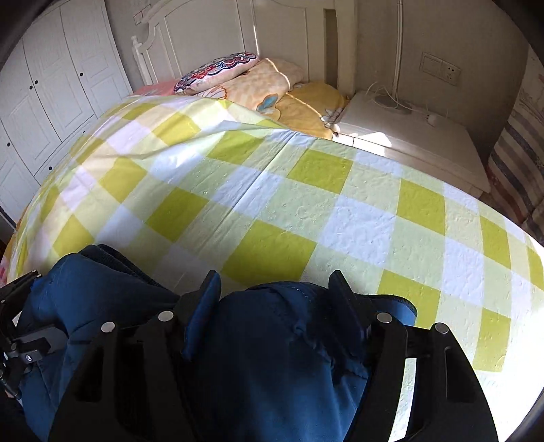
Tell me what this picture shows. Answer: Black gripper fingers are at a dark blue piece of fabric on a bed with a checked cover, with pillows, a headboard and a pale bedside unit behind.
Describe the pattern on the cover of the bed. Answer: It has a check pattern of yellow-green, white and pale grey squares.
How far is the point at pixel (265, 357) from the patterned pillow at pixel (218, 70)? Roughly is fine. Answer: 0.83 m.
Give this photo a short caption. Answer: Gripper and dark blue fabric on a checked bed
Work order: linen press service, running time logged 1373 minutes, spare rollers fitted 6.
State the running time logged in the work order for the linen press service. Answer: The running time logged is 1373 minutes.
